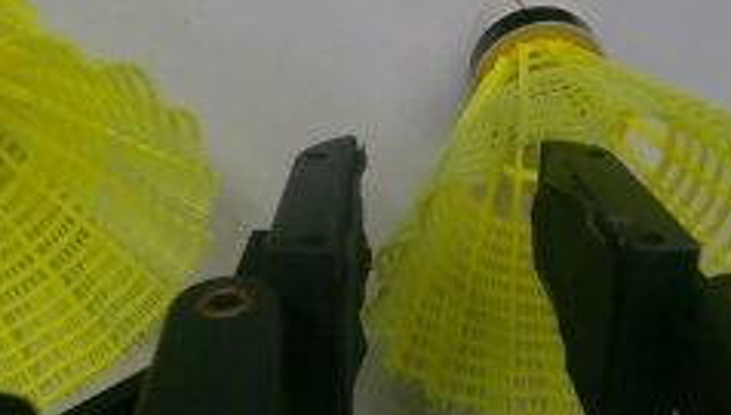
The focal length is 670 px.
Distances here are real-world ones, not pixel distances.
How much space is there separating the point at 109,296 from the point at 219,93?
0.160 feet

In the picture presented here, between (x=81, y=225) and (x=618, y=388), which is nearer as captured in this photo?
(x=618, y=388)

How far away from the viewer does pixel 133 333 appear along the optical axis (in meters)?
0.113

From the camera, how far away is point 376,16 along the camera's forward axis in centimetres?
15.6

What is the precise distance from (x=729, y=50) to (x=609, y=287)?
11.9cm

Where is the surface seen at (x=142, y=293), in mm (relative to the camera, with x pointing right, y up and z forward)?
(-37, -14, 115)

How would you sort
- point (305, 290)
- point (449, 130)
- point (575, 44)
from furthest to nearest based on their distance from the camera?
point (449, 130), point (575, 44), point (305, 290)

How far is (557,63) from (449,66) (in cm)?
5.3

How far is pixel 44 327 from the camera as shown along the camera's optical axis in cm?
11.1

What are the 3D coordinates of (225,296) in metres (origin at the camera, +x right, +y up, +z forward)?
(-0.014, -0.009, 0.067)

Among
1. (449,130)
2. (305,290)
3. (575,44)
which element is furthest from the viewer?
(449,130)

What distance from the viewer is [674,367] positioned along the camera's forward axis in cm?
7.2

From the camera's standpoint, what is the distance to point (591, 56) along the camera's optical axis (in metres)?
0.099

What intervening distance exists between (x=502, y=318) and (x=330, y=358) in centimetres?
5.2

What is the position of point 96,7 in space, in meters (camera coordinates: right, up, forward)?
(-0.061, 0.046, 0.151)

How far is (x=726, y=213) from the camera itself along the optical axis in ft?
0.336

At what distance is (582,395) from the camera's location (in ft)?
0.264

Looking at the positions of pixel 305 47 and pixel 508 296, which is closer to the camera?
pixel 508 296

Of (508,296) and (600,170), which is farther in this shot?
(508,296)

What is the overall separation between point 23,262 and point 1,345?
1.3 cm

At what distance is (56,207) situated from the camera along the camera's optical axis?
11.5cm

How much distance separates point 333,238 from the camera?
0.238 ft

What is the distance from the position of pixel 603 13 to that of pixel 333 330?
0.415 ft
